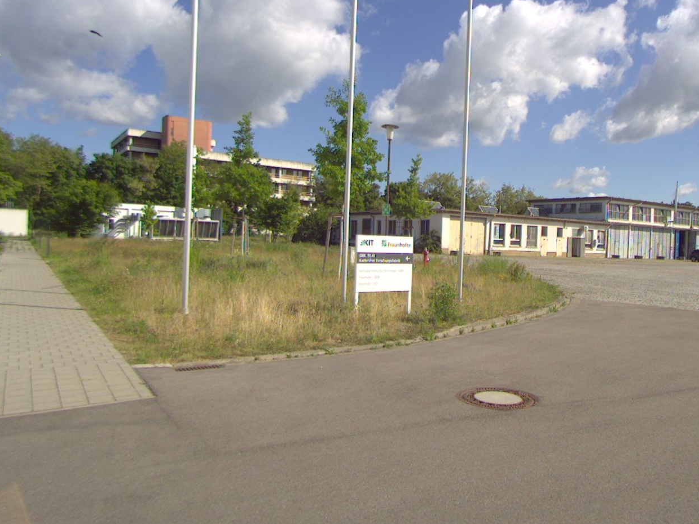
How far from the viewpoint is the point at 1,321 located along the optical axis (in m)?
8.64

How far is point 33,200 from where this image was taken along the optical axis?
270 ft

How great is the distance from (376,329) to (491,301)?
14.0 feet

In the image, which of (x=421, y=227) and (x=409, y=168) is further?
(x=421, y=227)

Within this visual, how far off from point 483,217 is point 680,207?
127 ft

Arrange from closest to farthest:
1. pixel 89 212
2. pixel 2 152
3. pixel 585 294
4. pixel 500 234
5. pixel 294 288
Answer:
pixel 294 288, pixel 585 294, pixel 89 212, pixel 500 234, pixel 2 152

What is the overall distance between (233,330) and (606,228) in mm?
67944

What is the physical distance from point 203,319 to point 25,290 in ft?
17.9

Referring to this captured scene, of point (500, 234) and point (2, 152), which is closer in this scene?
point (500, 234)

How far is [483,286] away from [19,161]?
3095 inches

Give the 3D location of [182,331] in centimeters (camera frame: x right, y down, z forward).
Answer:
(-226, 91, 795)

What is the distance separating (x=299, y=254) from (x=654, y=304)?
10.2m

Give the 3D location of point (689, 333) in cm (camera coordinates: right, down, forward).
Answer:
(586, 119, 907)

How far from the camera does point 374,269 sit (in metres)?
10.4

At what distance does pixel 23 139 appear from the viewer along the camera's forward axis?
8010 cm

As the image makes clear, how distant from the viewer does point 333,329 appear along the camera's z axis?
28.2ft

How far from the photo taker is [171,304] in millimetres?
10444

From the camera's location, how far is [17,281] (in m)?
14.1

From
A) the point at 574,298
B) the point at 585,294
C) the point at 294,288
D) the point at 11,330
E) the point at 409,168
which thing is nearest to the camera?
the point at 11,330

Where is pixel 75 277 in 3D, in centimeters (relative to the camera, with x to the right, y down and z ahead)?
(-695, 35, 1512)

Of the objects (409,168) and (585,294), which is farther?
(409,168)

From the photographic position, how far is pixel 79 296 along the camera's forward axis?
11732mm

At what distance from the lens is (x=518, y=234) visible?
58410 millimetres
